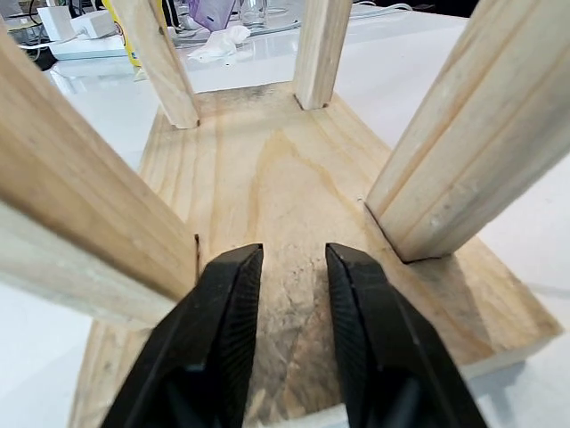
Work out how far the spot at (192,297) is from the camera's viewpoint.
=> 6.3 centimetres
the seat board at (268,170) vs the spot at (532,325), which is further away
=> The seat board at (268,170)
Please estimate how far the seat board at (268,170) lies from the spot at (192,297).
=> 10.6 centimetres
Please compute the straight-line distance between the spot at (31,99) and the spot at (532,325).
=> 15.4 centimetres
